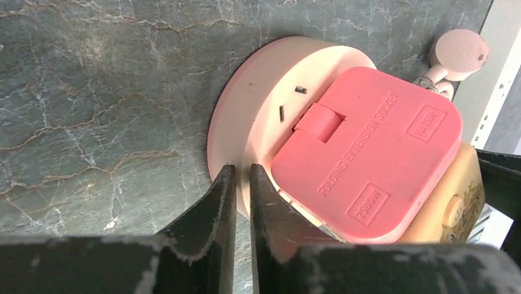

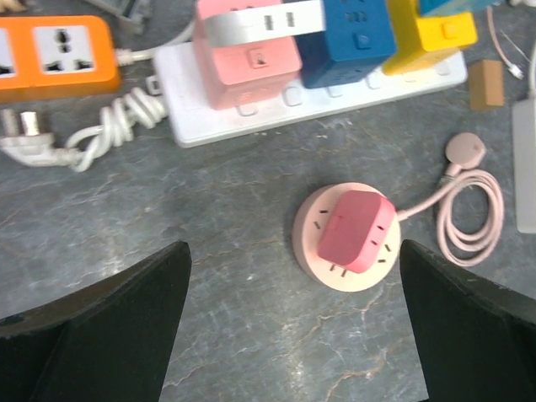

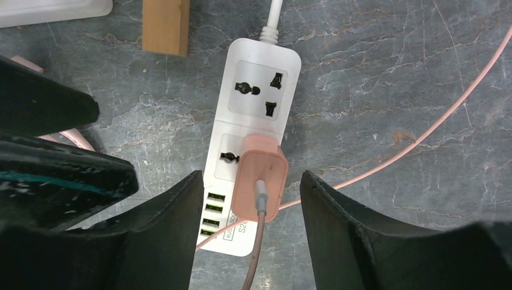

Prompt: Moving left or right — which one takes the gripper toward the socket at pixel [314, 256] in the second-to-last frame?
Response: right

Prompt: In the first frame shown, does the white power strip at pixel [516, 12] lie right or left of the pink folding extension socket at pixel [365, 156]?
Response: right

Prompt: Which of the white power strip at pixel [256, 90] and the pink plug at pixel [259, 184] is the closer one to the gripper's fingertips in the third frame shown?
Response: the pink plug

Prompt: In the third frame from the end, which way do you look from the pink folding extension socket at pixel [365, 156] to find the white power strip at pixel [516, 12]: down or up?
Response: up

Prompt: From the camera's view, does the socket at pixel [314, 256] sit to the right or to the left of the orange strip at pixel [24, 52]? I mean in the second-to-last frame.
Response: right

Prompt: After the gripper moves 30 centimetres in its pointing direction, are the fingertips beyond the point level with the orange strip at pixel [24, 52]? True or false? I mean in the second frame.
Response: true

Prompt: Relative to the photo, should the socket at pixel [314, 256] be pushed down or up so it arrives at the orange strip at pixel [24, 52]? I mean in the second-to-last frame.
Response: up

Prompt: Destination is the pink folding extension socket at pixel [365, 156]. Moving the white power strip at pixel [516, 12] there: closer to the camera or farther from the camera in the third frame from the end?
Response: closer

